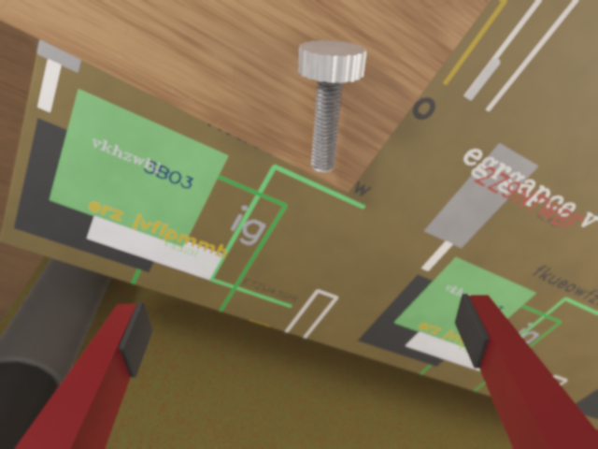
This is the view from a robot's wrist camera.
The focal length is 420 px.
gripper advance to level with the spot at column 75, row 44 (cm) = 23.6
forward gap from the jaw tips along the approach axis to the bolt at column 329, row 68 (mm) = 199
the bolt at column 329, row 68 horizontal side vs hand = right
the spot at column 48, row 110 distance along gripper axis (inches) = 9.3
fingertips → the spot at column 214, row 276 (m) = 0.327
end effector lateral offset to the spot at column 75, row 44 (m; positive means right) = -0.163
